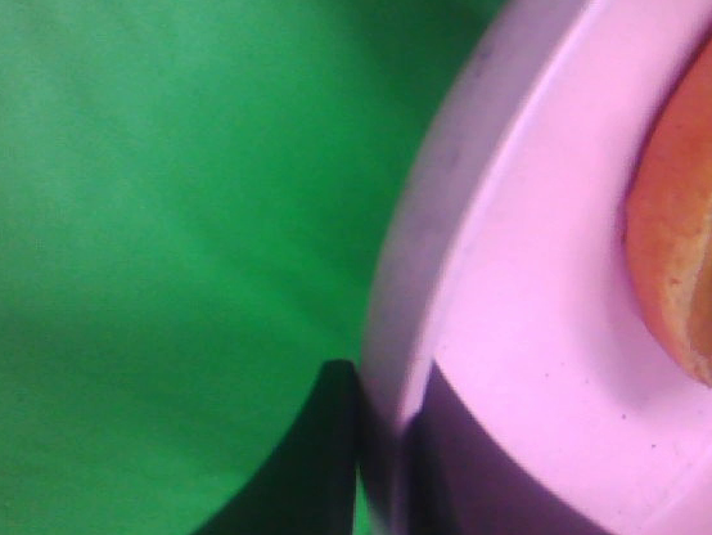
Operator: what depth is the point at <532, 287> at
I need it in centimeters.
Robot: 13.7 centimeters.
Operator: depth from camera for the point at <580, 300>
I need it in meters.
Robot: 0.148 meters.
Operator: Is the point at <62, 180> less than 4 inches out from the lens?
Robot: No.
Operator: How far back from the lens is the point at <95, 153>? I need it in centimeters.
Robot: 19.1 centimeters.
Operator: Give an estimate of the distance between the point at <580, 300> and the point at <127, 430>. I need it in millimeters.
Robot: 163 millimeters.
